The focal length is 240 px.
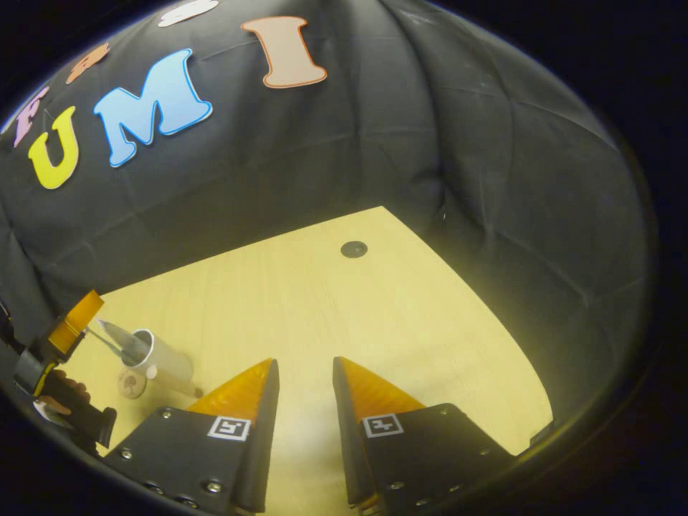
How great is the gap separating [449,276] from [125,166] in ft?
2.471

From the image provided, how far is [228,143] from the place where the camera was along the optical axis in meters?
0.412

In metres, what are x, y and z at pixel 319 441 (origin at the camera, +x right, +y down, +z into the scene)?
(-0.013, 0.227, 0.184)

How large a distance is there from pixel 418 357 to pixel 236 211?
509 millimetres

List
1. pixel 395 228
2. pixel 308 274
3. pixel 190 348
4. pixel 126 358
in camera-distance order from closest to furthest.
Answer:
1. pixel 126 358
2. pixel 190 348
3. pixel 308 274
4. pixel 395 228

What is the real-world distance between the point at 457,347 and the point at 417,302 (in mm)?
102

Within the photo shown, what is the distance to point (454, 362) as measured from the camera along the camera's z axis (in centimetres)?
25.8

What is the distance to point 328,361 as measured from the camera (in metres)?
0.277

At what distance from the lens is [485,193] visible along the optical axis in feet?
1.498

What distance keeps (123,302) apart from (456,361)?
2.310ft

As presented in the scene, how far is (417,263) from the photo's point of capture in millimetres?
415

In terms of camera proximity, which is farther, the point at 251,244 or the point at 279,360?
the point at 251,244

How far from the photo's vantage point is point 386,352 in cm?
28.3

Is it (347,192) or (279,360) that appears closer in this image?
(279,360)

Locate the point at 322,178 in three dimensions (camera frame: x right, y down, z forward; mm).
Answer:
(-43, -222, 546)

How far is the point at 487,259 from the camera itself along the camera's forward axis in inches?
20.16

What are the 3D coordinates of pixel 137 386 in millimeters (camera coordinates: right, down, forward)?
(-333, 240, 217)

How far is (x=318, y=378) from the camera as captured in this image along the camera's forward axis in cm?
25.7

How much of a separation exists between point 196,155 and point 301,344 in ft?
1.594

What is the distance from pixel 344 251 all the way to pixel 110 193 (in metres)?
0.628

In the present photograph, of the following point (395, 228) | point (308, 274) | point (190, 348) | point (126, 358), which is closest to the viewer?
point (126, 358)

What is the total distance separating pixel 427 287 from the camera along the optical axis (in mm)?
368
